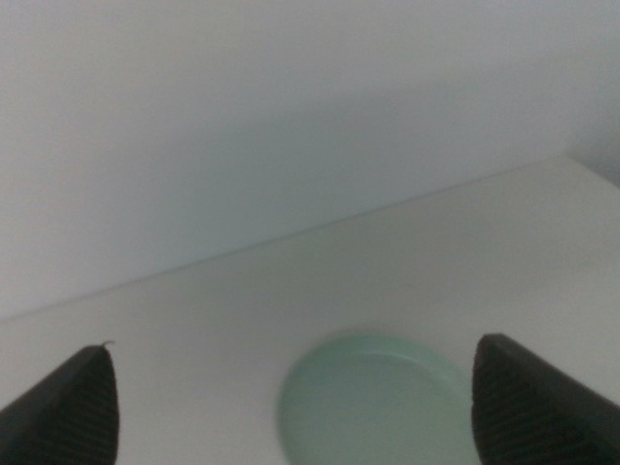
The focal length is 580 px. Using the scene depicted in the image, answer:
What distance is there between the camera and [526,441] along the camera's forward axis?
0.099 metres

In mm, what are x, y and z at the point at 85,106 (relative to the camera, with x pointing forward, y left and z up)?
(528, 206, 116)

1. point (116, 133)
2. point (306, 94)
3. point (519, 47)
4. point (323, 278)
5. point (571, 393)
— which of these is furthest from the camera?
point (519, 47)

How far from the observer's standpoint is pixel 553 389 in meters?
0.094

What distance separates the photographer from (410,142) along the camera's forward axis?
76.4cm

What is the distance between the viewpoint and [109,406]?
0.112m

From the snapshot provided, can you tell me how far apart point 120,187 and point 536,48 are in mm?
555

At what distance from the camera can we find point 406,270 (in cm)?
70.3

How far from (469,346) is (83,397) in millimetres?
560

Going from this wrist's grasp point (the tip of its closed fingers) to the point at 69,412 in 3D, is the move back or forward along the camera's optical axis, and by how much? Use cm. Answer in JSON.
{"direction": "back", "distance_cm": 2.6}

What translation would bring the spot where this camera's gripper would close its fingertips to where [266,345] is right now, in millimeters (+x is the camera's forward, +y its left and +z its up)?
(484, 42, -86)

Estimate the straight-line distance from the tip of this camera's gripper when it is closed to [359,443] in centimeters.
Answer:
41.9

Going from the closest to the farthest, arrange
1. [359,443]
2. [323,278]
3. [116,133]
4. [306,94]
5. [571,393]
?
[571,393]
[359,443]
[116,133]
[306,94]
[323,278]

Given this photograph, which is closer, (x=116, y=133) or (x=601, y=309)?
(x=116, y=133)

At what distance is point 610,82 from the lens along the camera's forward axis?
0.898 metres

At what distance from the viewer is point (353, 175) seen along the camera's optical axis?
74.5 centimetres

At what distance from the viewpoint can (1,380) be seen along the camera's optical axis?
1.825ft

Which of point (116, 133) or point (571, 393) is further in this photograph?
point (116, 133)

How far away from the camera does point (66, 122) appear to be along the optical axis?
0.528 metres

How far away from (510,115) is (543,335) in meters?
0.336

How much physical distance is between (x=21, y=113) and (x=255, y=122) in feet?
0.757

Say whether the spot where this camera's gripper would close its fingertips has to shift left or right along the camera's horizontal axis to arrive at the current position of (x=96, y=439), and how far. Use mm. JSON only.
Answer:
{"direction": "left", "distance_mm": 36}

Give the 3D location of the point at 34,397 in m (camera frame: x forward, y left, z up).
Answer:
(0.093, 0.045, -0.027)

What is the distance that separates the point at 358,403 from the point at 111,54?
0.385m

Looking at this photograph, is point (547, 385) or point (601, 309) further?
point (601, 309)

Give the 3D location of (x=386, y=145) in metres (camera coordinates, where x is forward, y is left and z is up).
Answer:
(0.745, -0.096, 0.110)

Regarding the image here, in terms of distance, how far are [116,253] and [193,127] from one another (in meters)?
0.167
